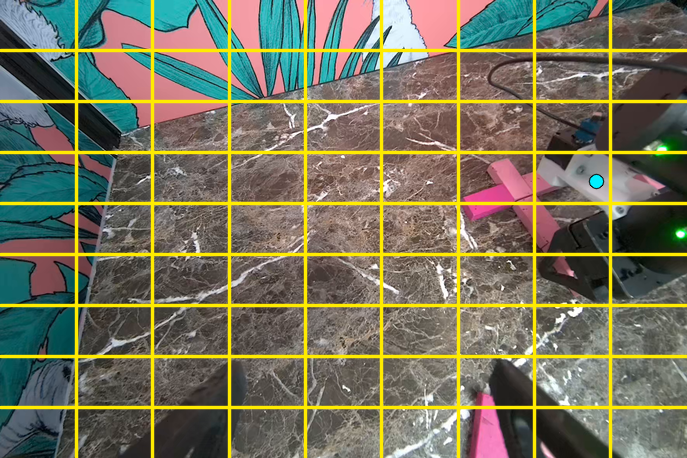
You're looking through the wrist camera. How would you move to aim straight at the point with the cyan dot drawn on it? 209 mm to the right and 15 mm up should do it.
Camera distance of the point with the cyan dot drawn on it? Looks like 236 mm.
